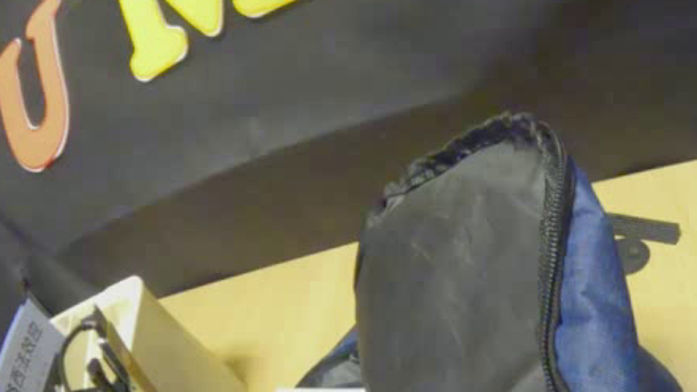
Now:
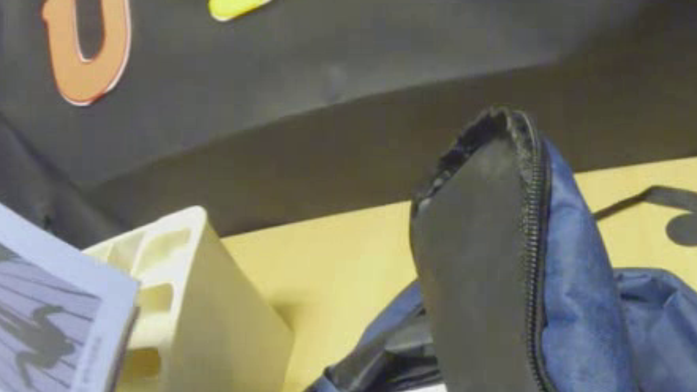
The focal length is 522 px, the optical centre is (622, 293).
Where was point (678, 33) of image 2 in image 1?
[587, 49]
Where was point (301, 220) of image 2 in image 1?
[250, 269]
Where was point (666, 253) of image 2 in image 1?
hidden
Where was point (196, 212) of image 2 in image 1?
[134, 281]
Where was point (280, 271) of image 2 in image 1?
[233, 324]
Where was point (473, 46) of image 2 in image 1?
[379, 85]
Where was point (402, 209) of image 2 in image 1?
[346, 250]
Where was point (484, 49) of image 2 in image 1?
[390, 87]
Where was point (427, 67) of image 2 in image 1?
[338, 111]
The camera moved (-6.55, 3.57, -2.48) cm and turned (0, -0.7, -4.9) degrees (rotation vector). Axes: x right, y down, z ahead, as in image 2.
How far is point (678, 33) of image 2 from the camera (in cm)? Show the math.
Same point in image 1: (587, 49)
Lens distortion: too large to triangulate
Depth by eye ≈ 49.4 cm
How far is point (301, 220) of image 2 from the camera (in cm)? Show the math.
Same point in image 1: (250, 269)
Lens distortion: too large to triangulate
Depth by eye ≈ 67.8 cm
